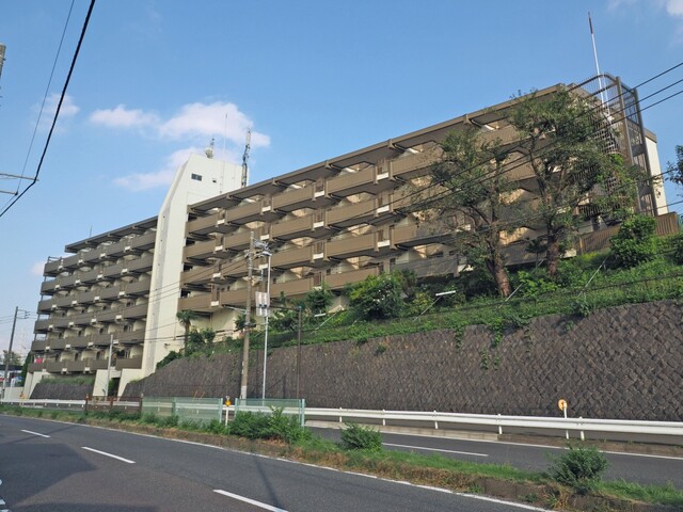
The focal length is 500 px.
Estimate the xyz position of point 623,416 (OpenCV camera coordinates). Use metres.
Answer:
(8.59, 4.89, 15.12)

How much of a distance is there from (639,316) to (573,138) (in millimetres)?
8760

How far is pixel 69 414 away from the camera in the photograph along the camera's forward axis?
25.7m

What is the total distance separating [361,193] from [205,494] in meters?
31.3

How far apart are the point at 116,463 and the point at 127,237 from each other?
50.4 m

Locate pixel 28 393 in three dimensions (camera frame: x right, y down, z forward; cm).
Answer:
(-3748, 1641, 5947)

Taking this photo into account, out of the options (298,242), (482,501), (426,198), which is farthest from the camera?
(298,242)

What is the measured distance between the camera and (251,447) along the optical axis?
12094 mm

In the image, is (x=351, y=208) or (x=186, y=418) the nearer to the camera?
(x=186, y=418)

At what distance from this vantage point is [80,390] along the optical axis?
4991 cm

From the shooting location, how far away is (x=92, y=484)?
7.88m

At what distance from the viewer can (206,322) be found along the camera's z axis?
4572cm

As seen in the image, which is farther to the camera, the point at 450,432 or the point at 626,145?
the point at 626,145

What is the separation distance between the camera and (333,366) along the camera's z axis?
26.9m

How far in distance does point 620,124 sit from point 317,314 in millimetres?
21052

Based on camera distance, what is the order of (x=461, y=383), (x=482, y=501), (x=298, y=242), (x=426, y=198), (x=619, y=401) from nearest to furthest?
(x=482, y=501), (x=619, y=401), (x=461, y=383), (x=426, y=198), (x=298, y=242)

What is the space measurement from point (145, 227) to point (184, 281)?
37.4 ft

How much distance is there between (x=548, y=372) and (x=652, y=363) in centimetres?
345

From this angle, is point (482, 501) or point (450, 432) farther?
point (450, 432)

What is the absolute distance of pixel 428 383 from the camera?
21766 mm

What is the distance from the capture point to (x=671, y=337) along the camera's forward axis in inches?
596

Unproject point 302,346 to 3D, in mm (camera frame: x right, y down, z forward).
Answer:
(-2305, 5335, 29406)

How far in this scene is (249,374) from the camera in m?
32.6
